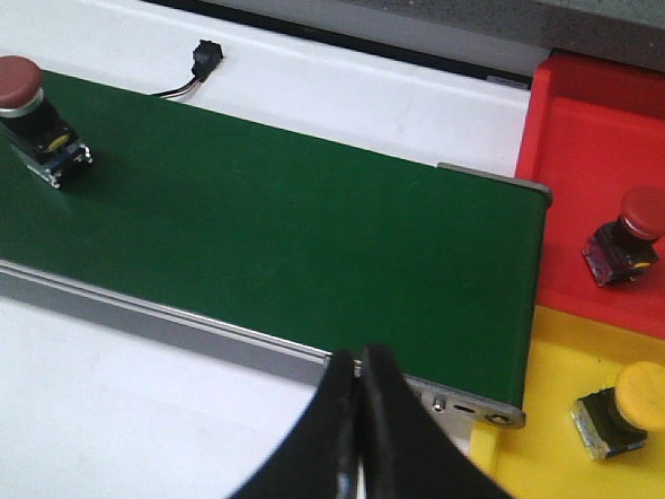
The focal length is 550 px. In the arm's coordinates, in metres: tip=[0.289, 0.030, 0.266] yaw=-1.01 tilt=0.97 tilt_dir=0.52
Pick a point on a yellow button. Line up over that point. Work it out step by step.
Yellow button: at (652, 399)
Spot straight below the gripper: below the image
Offset right in the image ≈ 0.155 m
Offset up in the image ≈ 0.056 m
Image right, in the arm's axes = (cos(yaw), sin(yaw)) = (cos(-1.01), sin(-1.01)) = (0.532, -0.847)
Image up, in the arm's axes = (-sin(yaw), cos(yaw)) = (0.847, 0.532)
Move = offset right × image right + offset up × image up = 0.155 × (0.532, -0.847) + 0.056 × (0.847, 0.532) = (0.130, -0.101) m
New position = tip + move = (0.289, 0.030) + (0.130, -0.101) = (0.419, -0.071) m
Length of the move = √(0.130² + (-0.101)²) = 0.165 m
Lined up before the move (within 0.02 m)? 0.165 ≥ 0.02, so no
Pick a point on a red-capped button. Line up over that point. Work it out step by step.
Red-capped button: at (20, 77)
Spot straight below the gripper: below the image
Offset right in the image ≈ -0.182 m
Offset up in the image ≈ 0.211 m
Image right, in the arm's axes = (cos(yaw), sin(yaw)) = (cos(-1.01), sin(-1.01)) = (0.532, -0.847)
Image up, in the arm's axes = (-sin(yaw), cos(yaw)) = (0.847, 0.532)
Move = offset right × image right + offset up × image up = -0.182 × (0.532, -0.847) + 0.211 × (0.847, 0.532) = (0.082, 0.266) m
New position = tip + move = (0.289, 0.030) + (0.082, 0.266) = (0.371, 0.296) m
Length of the move = √(0.082² + 0.266²) = 0.278 m
Lined up before the move (within 0.02 m)? 0.278 ≥ 0.02, so no
